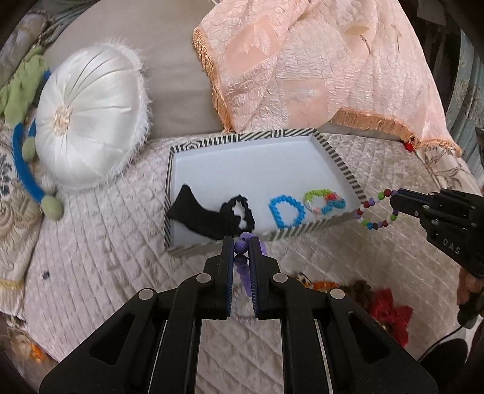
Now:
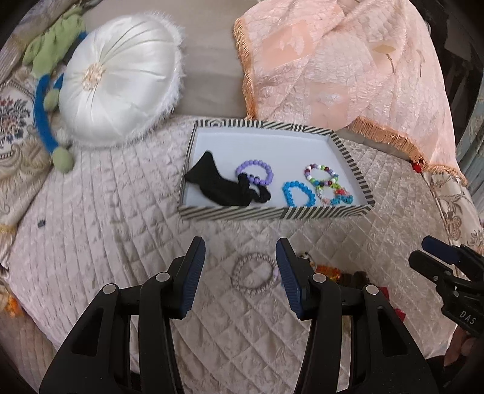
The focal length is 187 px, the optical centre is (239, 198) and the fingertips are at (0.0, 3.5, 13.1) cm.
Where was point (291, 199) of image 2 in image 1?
[279, 217]
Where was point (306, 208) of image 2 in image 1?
[296, 223]
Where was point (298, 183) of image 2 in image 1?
[285, 197]
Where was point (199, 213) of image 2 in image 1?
[188, 251]
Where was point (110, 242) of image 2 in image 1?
[111, 289]
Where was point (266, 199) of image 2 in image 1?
[252, 227]
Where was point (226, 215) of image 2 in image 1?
[214, 249]
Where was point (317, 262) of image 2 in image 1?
[313, 279]
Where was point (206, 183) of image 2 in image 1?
[189, 218]
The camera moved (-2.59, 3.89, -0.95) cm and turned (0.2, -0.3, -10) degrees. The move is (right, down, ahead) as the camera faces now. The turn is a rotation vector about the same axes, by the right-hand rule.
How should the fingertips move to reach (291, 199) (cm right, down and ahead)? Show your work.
In image 1: (279, 217)
Lens distortion: small
Corrected for the turn = (279, 217) rotated by (-0.2, 0.3, 10) degrees = (276, 224)
Disparity in y = 224 - 199 = 25 px
Pixels from centre = 224 - 198 = 26 px
Depth = (focal length * move down - pixels from centre * move ahead) / disparity = (187 * 3.89 - 26 * (-0.95)) / 25 = (727.43 - (-24.7)) / 25 = 752.13 / 25 = 30.1 cm
Right of the camera = (x - centre x) * depth / focal length = (291 - 239) * 30.1 / 187 = 8.4 cm
Down from the camera = (y - centre y) * depth / focal length = (199 - 198) * 30.1 / 187 = 0.2 cm
Offset = (right, down, depth) - fingertips = (8.4, 0.2, 30.1) - (0.0, 3.5, 13.1) = (8.4, -3.3, 17.0) cm
Between the fingers? no
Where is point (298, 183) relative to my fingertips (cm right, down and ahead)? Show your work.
In image 1: (285, 197)
Lens distortion: small
Corrected for the turn = (285, 197) rotated by (-0.2, 0.3, 10) degrees = (285, 206)
Disparity in y = 206 - 183 = 23 px
Pixels from centre = 206 - 198 = 8 px
Depth = (focal length * move down - pixels from centre * move ahead) / disparity = (187 * 3.89 - 8 * (-0.95)) / 23 = (727.43 - (-7.6)) / 23 = 735.03 / 23 = 32.0 cm
Right of the camera ≈ 10.4 cm
Down from the camera ≈ -2.7 cm
Offset = (right, down, depth) - fingertips = (10.4, -2.7, 32.0) - (0.0, 3.5, 13.1) = (10.4, -6.2, 18.9) cm
Between the fingers? no
